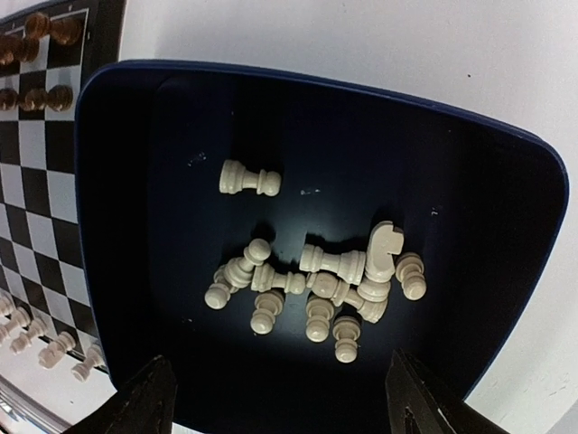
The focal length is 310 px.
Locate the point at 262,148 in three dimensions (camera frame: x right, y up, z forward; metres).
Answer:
(-0.010, 0.033, 0.146)

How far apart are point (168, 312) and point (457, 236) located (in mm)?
181

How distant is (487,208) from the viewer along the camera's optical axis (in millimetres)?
133

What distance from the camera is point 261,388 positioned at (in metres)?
0.181

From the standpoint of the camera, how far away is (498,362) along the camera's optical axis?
0.545 ft

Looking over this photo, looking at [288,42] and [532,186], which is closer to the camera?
[532,186]

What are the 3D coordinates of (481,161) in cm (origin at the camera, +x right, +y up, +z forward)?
(9.7, 2.7, 12.9)

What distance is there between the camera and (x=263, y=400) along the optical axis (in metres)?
0.174

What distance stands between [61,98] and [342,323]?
0.658 feet

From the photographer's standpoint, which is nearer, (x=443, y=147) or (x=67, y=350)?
(x=443, y=147)

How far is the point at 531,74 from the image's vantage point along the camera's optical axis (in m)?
0.111

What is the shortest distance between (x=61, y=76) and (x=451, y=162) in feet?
0.706

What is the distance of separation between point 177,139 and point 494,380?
0.877 ft

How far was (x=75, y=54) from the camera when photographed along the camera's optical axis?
0.130 m

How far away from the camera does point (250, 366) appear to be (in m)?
0.192

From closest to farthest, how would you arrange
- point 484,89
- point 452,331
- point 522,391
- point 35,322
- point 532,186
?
point 532,186
point 484,89
point 452,331
point 522,391
point 35,322

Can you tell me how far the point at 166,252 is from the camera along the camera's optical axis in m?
0.175

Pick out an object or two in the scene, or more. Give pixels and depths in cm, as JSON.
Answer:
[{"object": "knight", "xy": [384, 249], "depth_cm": 13.9}]
